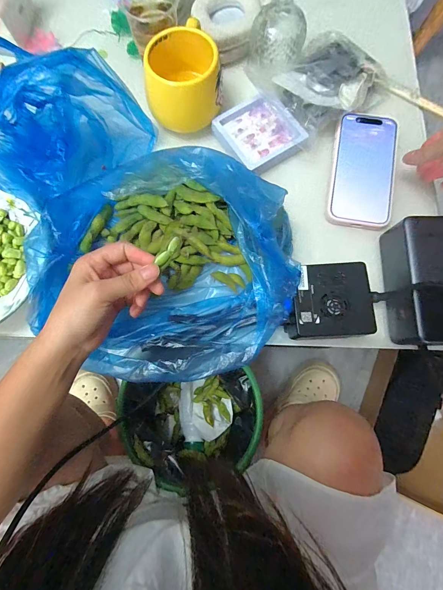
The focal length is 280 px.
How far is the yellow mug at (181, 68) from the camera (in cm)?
34.5
